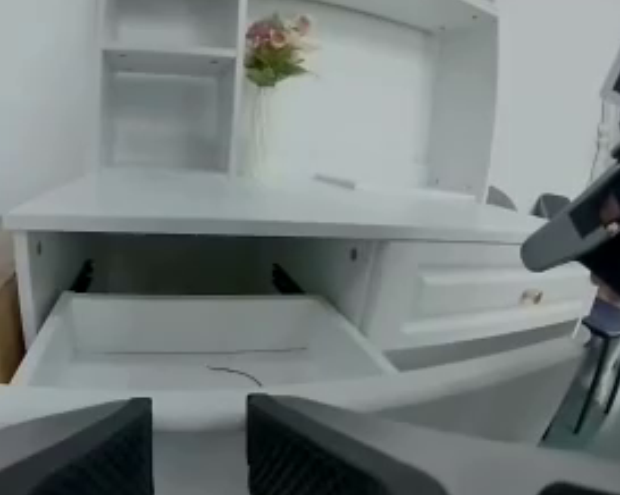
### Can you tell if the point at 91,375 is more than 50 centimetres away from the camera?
no

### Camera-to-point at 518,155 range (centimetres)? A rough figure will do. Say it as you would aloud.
one hundred thirty-six centimetres

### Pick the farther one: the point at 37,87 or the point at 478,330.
the point at 37,87

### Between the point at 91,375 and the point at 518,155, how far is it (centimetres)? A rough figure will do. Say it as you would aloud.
one hundred fifty-nine centimetres

